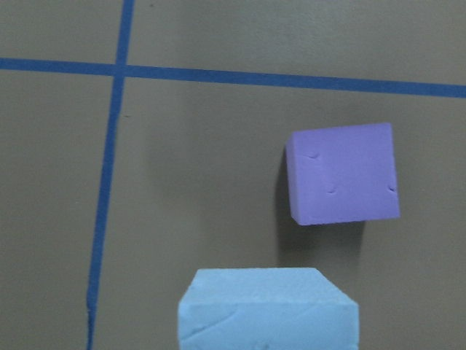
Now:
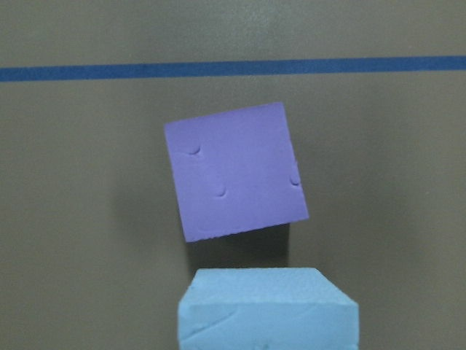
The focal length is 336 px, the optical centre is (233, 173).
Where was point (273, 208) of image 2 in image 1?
[372, 207]
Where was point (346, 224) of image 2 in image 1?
[415, 225]
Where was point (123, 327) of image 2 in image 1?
hidden
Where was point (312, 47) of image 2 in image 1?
[404, 71]
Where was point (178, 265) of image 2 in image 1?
[270, 241]
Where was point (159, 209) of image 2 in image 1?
[259, 194]
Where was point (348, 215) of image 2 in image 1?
[417, 218]
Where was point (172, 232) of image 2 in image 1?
[268, 214]
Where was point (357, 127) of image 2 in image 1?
[436, 144]
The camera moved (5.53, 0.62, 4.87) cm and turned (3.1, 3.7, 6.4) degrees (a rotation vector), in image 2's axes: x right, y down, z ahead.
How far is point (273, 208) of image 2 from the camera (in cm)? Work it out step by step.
Same point in image 1: (372, 207)
Lens distortion: small
Corrected for the turn = (372, 207) rotated by (-3.1, -3.7, -6.4) degrees = (352, 210)
Disparity in x = 352 - 273 = 79 px
Pixels from centre = 352 - 233 = 119 px
Depth = (focal length * move right - pixels from centre * move ahead) / disparity = (336 * 5.53 - 119 * 4.87) / 79 = (1858.08 - 579.53) / 79 = 1278.55 / 79 = 16.2 cm
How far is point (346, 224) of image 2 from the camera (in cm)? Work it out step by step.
Same point in image 1: (415, 225)
Lens distortion: small
Corrected for the turn = (415, 225) rotated by (-3.1, -3.7, -6.4) degrees = (395, 223)
Disparity in x = 395 - 346 = 49 px
Pixels from centre = 395 - 233 = 162 px
Depth = (focal length * move right - pixels from centre * move ahead) / disparity = (336 * 5.53 - 162 * 4.87) / 49 = (1858.08 - 788.94) / 49 = 1069.14 / 49 = 21.8 cm
